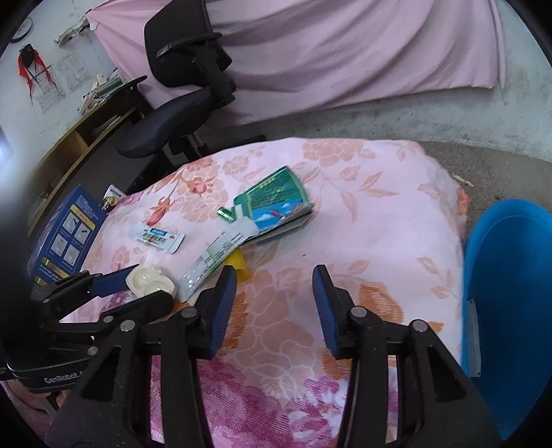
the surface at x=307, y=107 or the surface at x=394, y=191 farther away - The surface at x=307, y=107
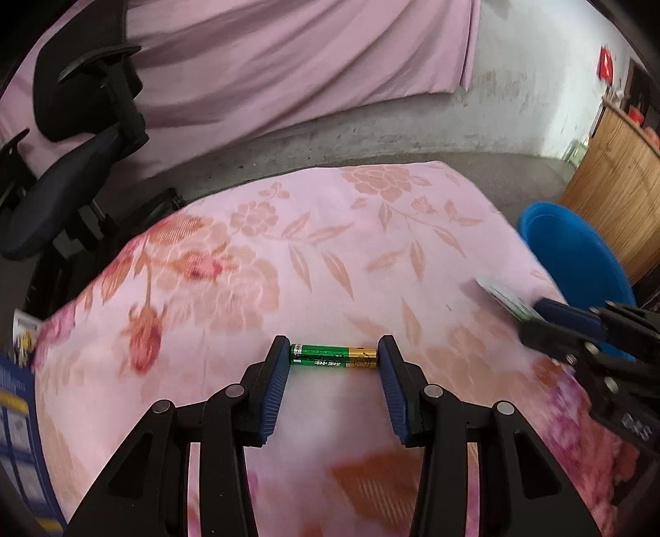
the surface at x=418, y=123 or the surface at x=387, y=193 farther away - The surface at x=418, y=123
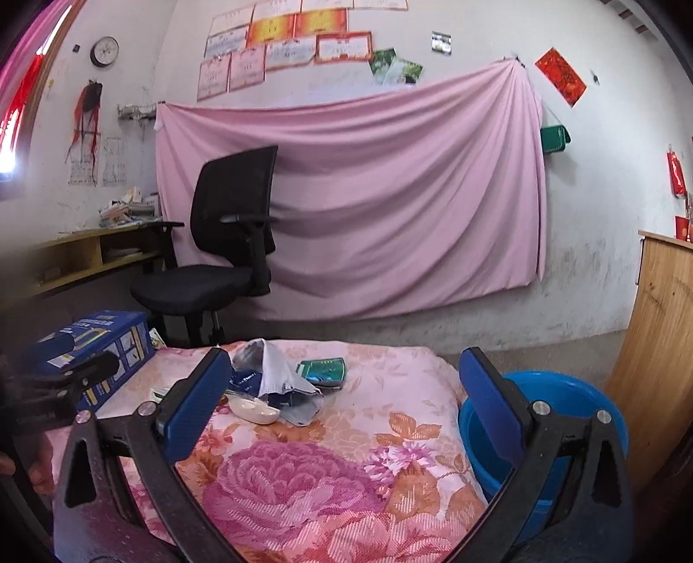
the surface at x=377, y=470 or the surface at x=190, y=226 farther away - The surface at x=190, y=226
